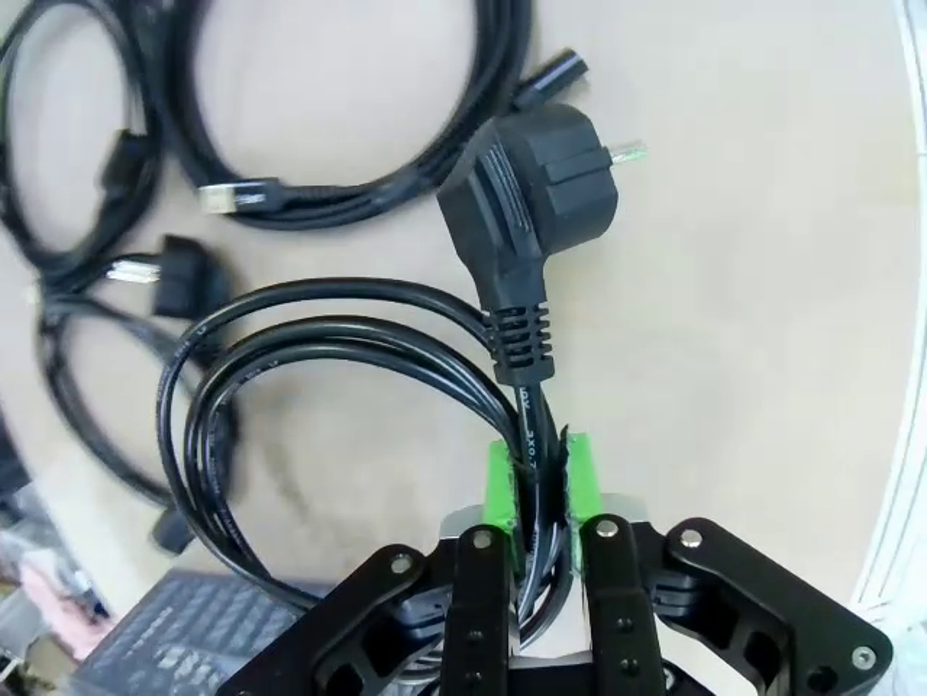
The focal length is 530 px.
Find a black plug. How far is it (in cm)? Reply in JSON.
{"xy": [529, 192], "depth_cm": 11.4}
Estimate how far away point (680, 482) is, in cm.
23.5
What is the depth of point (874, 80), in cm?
15.4
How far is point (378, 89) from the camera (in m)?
0.19
